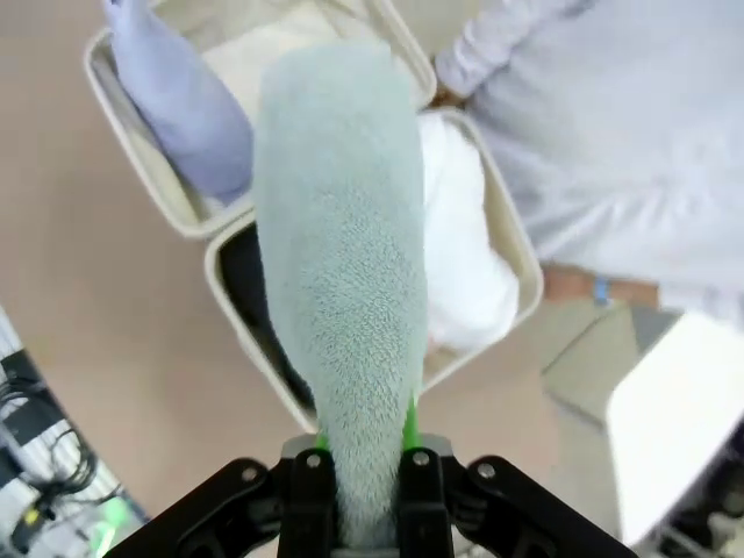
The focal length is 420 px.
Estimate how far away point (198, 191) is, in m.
0.417
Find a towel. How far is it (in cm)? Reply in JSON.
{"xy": [340, 173], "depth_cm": 12.8}
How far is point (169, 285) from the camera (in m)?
0.444
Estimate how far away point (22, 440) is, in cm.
51.4
